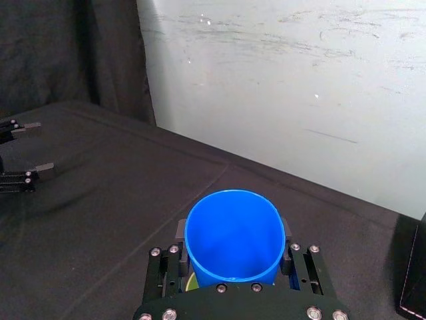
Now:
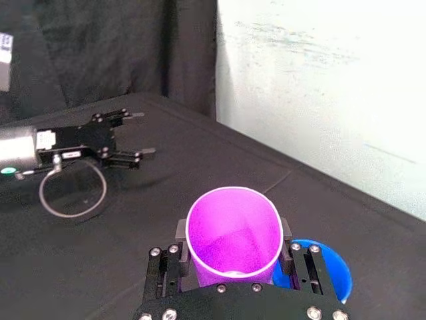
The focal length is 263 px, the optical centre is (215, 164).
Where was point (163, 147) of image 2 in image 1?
[84, 159]
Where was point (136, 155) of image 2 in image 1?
[28, 174]
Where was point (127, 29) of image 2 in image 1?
[32, 30]
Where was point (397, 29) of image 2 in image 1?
[317, 9]
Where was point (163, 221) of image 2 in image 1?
[75, 249]
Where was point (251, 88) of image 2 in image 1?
[188, 85]
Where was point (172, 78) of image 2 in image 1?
[100, 82]
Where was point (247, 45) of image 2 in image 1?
[177, 40]
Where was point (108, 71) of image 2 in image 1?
[16, 79]
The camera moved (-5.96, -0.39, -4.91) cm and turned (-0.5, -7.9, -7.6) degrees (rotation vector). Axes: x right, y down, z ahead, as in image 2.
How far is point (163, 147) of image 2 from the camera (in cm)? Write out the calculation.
Match in image 1: (84, 159)
Lens distortion: small
Corrected for the turn = (84, 159) rotated by (0.5, 7.9, 7.6) degrees = (128, 143)
Parallax in x = 128 - 163 = -35 px
Pixels from centre = 128 - 215 = -87 px
Depth = (focal length * move right - pixels from centre * move ahead) / parallax = (263 * (-5.96) - (-87) * (-4.91)) / (-35) = (-1567.48 - 427.17) / (-35) = -1994.65 / (-35) = 57.0 cm
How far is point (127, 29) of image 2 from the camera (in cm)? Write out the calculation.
Match in image 1: (32, 30)
Lens distortion: small
Corrected for the turn = (32, 30) rotated by (0.5, 7.9, 7.6) degrees = (98, 18)
Parallax in x = 98 - 127 = -29 px
Pixels from centre = 98 - 215 = -117 px
Depth = (focal length * move right - pixels from centre * move ahead) / parallax = (263 * (-5.96) - (-117) * (-4.91)) / (-29) = (-1567.48 - 574.47) / (-29) = -2141.95 / (-29) = 73.9 cm
